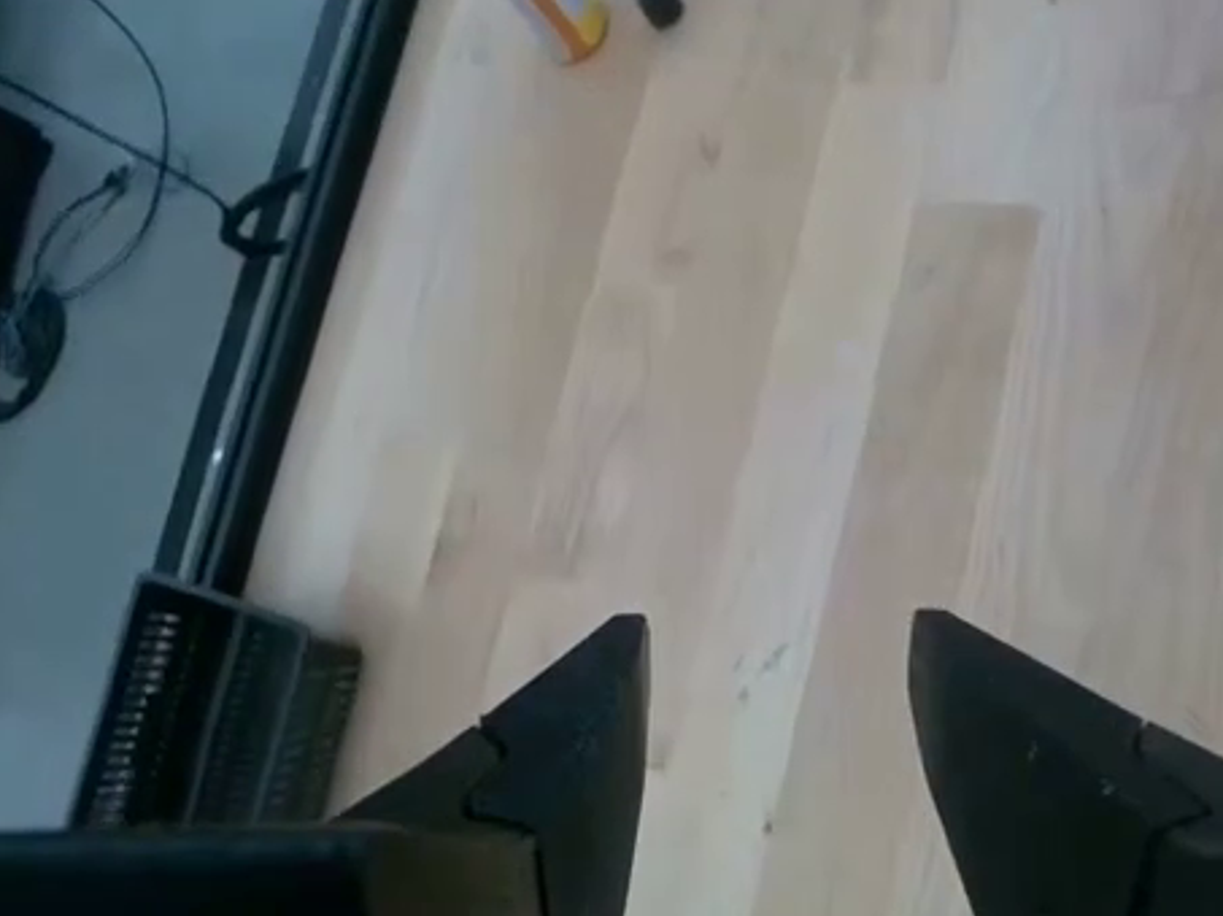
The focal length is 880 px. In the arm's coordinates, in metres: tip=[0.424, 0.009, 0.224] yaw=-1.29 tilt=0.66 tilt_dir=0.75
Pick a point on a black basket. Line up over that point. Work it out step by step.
Black basket: pixel (233, 687)
Where the gripper would land: (928, 679)
Offset right in the image ~ -0.340 m
Offset up in the image ~ -0.003 m
Image right, in the arm's axes = (cos(yaw), sin(yaw)) = (cos(-1.29), sin(-1.29)) = (0.277, -0.961)
Image up, in the arm's axes = (-sin(yaw), cos(yaw)) = (0.961, 0.277)
Move = offset right * image right + offset up * image up = -0.340 * (0.277, -0.961) + (-0.003) * (0.961, 0.277) = (-0.097, 0.326) m
New position = tip + move = (0.424, 0.009) + (-0.097, 0.326) = (0.327, 0.335) m
Length of the move = sqrt((-0.097)**2 + 0.326**2) = 0.340 m
Lined up before moving (within 0.02 m)? 0.340 >= 0.02, so no
